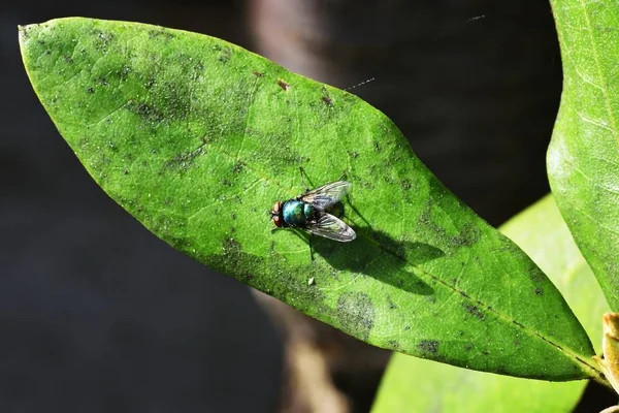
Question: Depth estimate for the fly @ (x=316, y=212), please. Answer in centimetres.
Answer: 14.9 cm

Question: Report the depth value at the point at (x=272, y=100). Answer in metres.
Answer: 0.138 m

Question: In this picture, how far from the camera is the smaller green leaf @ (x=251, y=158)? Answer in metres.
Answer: 0.139 m

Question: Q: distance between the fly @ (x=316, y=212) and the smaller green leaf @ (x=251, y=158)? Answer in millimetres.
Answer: 15 mm

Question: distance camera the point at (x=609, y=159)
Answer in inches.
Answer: 5.5 in

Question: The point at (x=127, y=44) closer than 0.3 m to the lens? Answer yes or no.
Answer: yes

